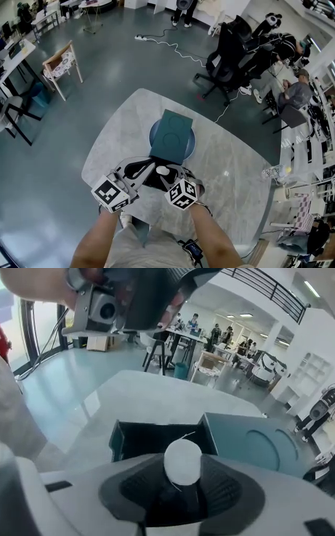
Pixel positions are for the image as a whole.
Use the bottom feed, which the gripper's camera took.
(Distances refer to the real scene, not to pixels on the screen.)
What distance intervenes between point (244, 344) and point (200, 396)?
183.29 inches

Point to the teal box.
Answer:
[121,436]

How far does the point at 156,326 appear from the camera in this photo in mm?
112

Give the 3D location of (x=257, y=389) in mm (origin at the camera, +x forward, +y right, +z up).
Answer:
(2610, 2647, 371)

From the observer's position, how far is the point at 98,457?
0.17 metres

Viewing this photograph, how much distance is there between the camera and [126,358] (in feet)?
7.26

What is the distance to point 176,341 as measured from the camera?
6.166 feet

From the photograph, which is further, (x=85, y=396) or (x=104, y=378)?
(x=104, y=378)

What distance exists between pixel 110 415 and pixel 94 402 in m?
0.06

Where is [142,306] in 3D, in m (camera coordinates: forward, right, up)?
(0.095, -0.031, 0.101)

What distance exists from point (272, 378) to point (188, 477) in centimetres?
440.8

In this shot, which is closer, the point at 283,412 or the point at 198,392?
the point at 198,392

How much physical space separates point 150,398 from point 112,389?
0.380ft

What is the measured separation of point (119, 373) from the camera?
37.6 cm

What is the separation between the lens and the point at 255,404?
197.9cm

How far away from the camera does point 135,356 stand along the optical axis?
2.37m

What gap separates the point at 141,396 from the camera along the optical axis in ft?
1.03
